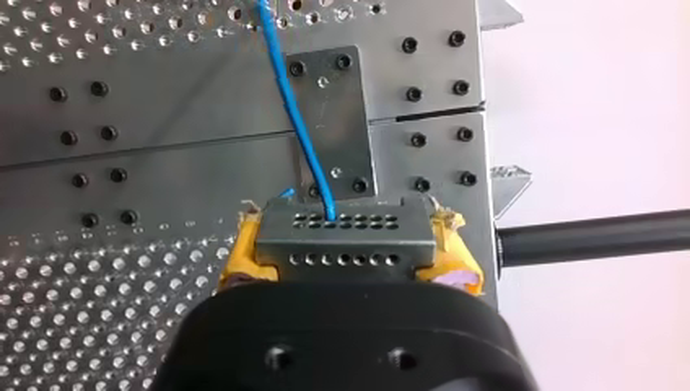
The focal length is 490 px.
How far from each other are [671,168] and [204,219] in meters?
0.377

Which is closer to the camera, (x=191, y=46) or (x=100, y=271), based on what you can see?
(x=191, y=46)

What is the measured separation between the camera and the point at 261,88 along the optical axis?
32.8 cm

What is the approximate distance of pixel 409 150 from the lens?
0.328 m

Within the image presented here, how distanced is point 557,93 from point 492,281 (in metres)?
0.163

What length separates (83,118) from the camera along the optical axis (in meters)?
0.343

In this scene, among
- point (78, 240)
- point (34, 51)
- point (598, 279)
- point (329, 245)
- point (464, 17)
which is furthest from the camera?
point (598, 279)

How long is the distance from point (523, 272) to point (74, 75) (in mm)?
389

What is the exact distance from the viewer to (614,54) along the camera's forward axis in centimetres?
38.1

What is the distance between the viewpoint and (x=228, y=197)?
347 millimetres

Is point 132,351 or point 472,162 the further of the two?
point 132,351

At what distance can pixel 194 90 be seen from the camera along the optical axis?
1.091 feet

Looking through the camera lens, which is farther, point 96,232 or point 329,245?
point 96,232

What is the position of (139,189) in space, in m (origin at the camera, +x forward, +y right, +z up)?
(0.352, -0.147, 0.008)

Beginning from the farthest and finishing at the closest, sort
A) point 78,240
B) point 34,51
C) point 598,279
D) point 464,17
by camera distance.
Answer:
1. point 598,279
2. point 78,240
3. point 34,51
4. point 464,17

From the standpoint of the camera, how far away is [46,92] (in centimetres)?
34.2

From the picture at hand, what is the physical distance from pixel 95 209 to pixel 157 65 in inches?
4.54

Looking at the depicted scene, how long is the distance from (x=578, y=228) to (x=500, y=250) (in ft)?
0.195

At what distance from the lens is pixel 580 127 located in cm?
39.8

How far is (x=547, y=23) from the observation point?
1.220ft

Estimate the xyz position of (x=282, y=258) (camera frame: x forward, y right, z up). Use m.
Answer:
(0.117, -0.015, -0.014)

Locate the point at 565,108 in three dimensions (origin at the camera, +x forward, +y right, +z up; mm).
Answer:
(393, 178, 74)

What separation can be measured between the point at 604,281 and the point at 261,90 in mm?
332
